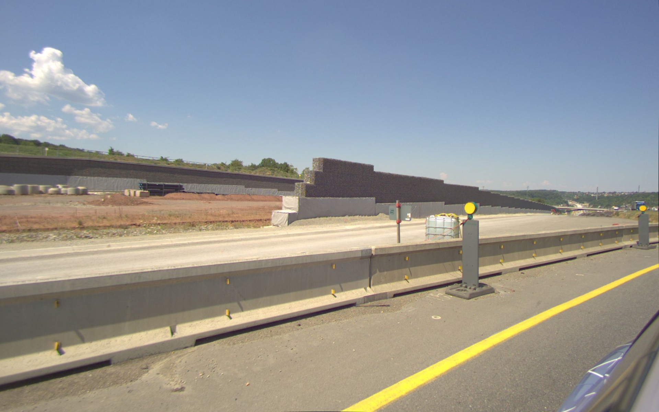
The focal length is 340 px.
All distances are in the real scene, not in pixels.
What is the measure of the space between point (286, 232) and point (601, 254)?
11.9 meters

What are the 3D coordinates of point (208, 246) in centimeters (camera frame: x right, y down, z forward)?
(-381, 140, 1115)

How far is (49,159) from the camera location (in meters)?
46.3

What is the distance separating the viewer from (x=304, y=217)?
2441 centimetres

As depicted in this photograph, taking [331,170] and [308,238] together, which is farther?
[331,170]

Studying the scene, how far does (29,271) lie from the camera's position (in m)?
7.06

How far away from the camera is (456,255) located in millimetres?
6401

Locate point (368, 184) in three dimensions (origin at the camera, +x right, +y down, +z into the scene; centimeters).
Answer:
(411, -159, 3204)

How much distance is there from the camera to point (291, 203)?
2423 cm

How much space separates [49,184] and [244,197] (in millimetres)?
27237

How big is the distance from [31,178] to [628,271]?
5817cm

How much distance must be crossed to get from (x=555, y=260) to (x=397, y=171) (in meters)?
28.3

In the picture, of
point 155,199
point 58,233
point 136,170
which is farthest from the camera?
point 136,170

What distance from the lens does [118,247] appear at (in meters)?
10.6

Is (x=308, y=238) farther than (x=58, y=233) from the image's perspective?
No

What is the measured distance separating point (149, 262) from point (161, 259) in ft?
1.91

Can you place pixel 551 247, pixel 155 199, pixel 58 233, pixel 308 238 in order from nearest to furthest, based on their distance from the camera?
pixel 551 247 → pixel 308 238 → pixel 58 233 → pixel 155 199

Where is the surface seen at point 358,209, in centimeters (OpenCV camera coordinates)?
(299, 66, 3025)

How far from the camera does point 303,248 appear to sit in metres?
11.4

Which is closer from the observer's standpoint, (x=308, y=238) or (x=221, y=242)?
(x=221, y=242)

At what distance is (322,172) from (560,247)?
1883 cm

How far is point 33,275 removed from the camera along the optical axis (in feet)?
21.9

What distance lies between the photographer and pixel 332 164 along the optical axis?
89.5ft
